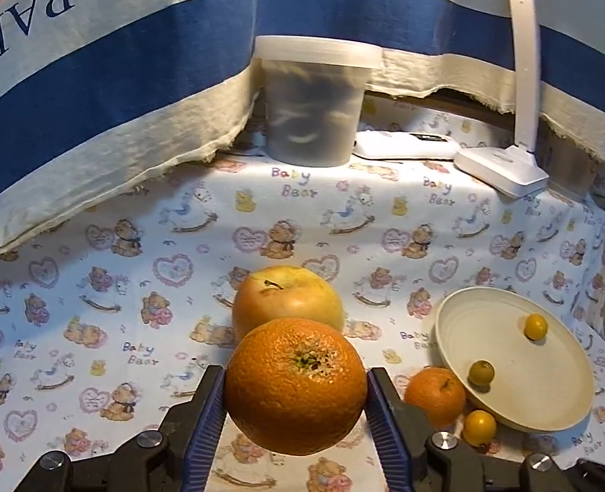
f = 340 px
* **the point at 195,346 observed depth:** 283 mm
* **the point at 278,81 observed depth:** 247 mm
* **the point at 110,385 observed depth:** 232 mm
